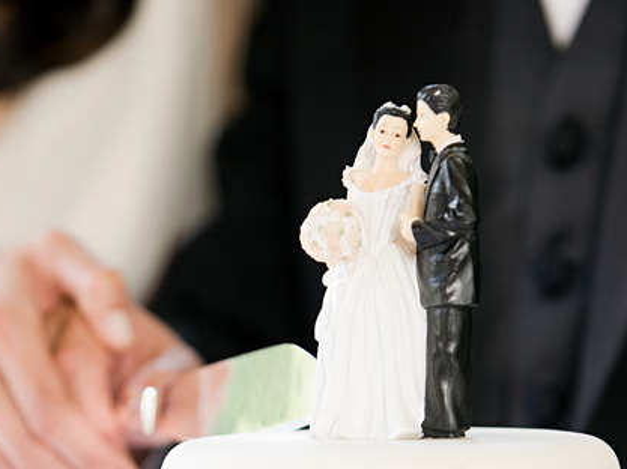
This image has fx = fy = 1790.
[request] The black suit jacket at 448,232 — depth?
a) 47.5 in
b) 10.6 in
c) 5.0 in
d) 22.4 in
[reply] d
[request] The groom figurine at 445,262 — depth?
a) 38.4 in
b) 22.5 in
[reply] b
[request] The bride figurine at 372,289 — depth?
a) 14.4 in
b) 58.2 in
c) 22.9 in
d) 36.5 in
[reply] c
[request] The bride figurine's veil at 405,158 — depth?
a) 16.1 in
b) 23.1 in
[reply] b
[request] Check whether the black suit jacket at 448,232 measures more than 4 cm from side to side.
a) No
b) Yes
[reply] a
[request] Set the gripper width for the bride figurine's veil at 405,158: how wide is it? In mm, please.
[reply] 22 mm.
